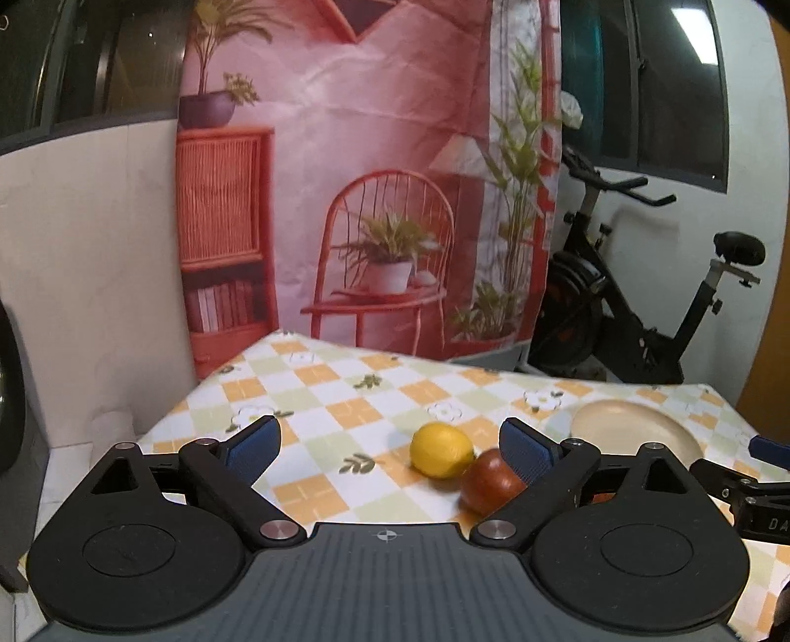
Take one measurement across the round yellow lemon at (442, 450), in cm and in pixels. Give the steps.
Actual span: about 5.6 cm
Opposite edges: (432, 479), (451, 425)
Apparent span = sqrt((451 - 432)^2 + (479 - 425)^2) = 57 px
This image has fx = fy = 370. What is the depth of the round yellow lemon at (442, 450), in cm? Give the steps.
Distance = focal length * actual span / apparent span = 370 * 5.6 / 57 = 36.4 cm
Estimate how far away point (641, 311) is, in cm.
133.5
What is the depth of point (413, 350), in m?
1.142
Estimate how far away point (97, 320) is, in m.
0.862
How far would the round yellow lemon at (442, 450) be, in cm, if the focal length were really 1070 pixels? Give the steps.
Distance = focal length * actual span / apparent span = 1070 * 5.6 / 57 = 105.1 cm
